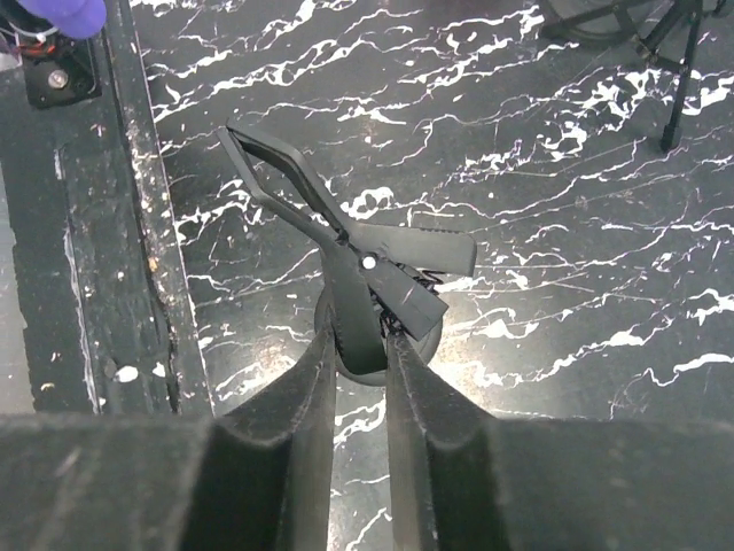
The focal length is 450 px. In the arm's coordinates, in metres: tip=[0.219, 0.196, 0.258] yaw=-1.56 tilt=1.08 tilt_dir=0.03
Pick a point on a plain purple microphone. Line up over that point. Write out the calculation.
Plain purple microphone: at (77, 20)
Where the gripper would land: (375, 364)
Error right in the picture ≈ -0.128 m
Error up in the picture ≈ 0.141 m
Picture right, in the arm's axes = (cos(yaw), sin(yaw)) = (cos(-1.56), sin(-1.56)) = (0.011, -1.000)
Picture up, in the arm's axes = (-sin(yaw), cos(yaw)) = (1.000, 0.011)
Move = error right × picture right + error up × picture up = -0.128 × (0.011, -1.000) + 0.141 × (1.000, 0.011) = (0.140, 0.130) m
New position = tip + move = (0.219, 0.196) + (0.140, 0.130) = (0.359, 0.326) m
Distance to move = √(0.140² + 0.130²) = 0.191 m
Lined up already (within 0.02 m)? 0.191 ≥ 0.02, so no
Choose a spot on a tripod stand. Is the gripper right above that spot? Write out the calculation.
Tripod stand: at (564, 31)
Where the gripper would land: (375, 364)
Error right in the picture ≈ 0.183 m
Error up in the picture ≈ 0.314 m
Picture right, in the arm's axes = (cos(yaw), sin(yaw)) = (cos(-1.56), sin(-1.56)) = (0.011, -1.000)
Picture up, in the arm's axes = (-sin(yaw), cos(yaw)) = (1.000, 0.011)
Move = error right × picture right + error up × picture up = 0.183 × (0.011, -1.000) + 0.314 × (1.000, 0.011) = (0.316, -0.180) m
New position = tip + move = (0.219, 0.196) + (0.316, -0.180) = (0.535, 0.016) m
Distance to move = √(0.316² + (-0.180)²) = 0.364 m
Lined up (within 0.02 m)? 0.364 ≥ 0.02, so no
